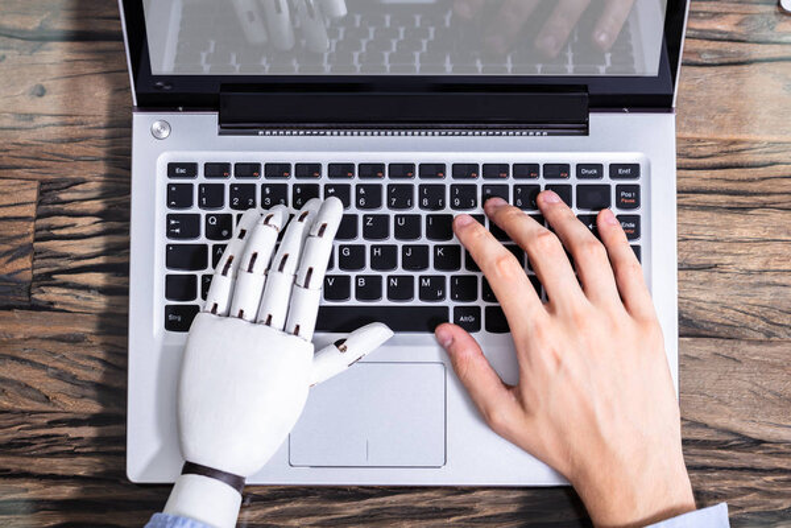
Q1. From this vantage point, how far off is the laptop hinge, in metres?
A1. 0.668

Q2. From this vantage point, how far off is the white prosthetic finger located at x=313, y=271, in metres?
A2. 0.641

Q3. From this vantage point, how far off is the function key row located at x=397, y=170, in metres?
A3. 0.670

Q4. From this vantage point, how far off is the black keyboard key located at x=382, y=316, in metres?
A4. 0.660

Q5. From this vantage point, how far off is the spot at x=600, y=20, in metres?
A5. 0.643

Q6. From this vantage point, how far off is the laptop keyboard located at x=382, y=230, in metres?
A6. 0.665

